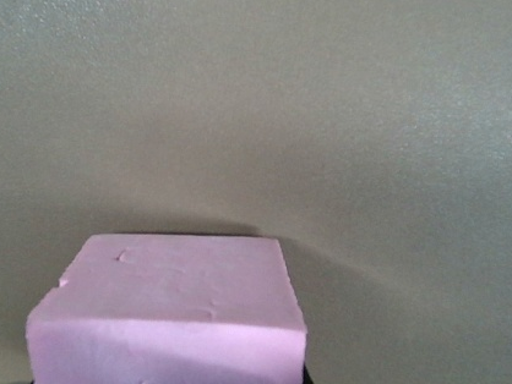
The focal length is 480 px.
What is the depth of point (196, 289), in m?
0.121
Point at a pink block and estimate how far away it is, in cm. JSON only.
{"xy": [167, 340], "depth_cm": 10.5}
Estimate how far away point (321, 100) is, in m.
0.158
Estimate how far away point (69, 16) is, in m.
0.157
